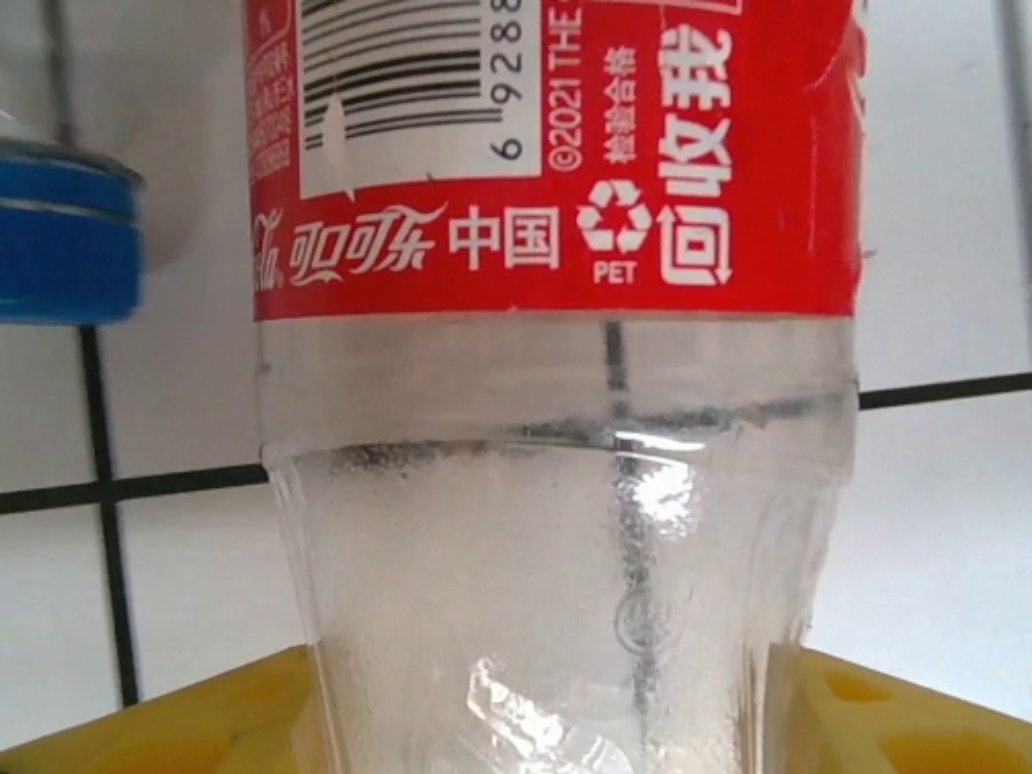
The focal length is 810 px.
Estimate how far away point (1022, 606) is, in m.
0.181
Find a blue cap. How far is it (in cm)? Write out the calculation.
Position in the image: (23, 226)
Edges: (27, 144), (27, 323)
Span in the image = 323 − 144 = 179 px
Actual span ≈ 2.5 cm
Depth = focal length × actual span / span in the image = 810 × 2.5 / 179 = 11.3 cm
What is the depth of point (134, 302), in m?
0.127
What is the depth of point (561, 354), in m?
0.060
